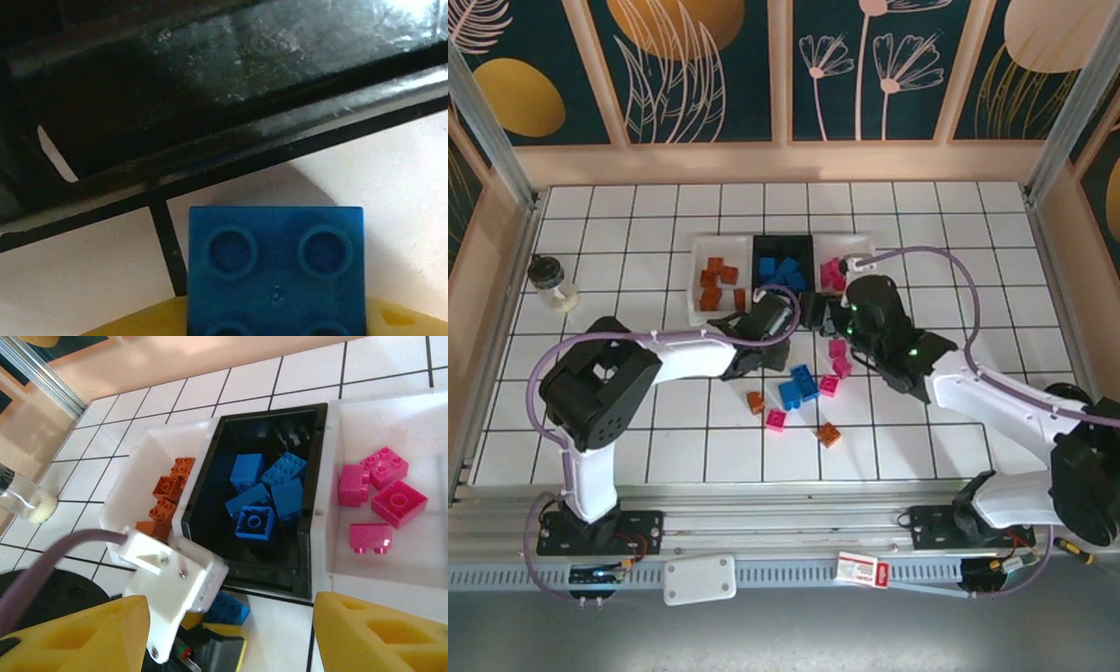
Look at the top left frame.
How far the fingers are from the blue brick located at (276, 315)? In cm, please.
2.1 cm
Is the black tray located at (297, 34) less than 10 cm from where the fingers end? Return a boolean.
true
